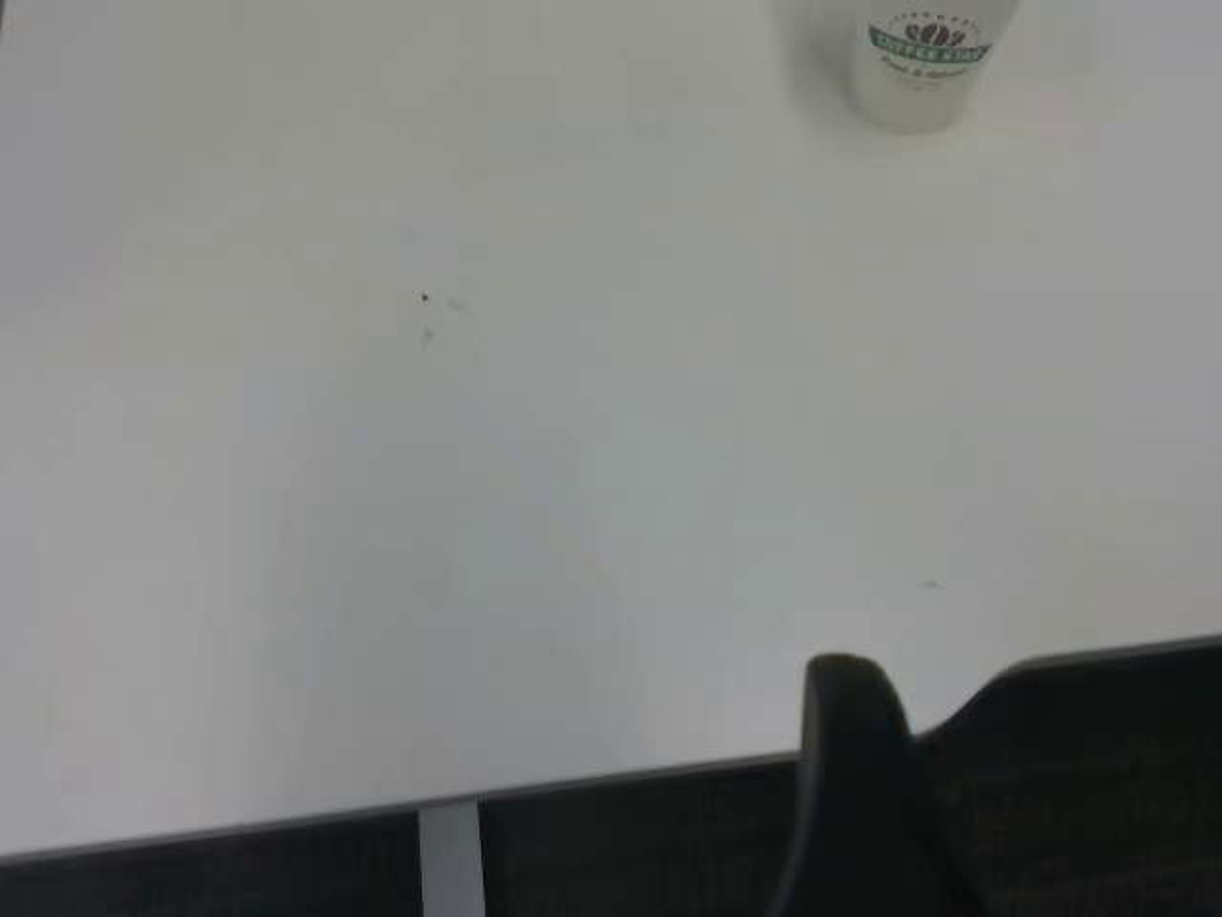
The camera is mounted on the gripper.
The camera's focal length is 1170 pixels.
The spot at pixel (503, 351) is 0 mm above the table.
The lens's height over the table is 467 mm.
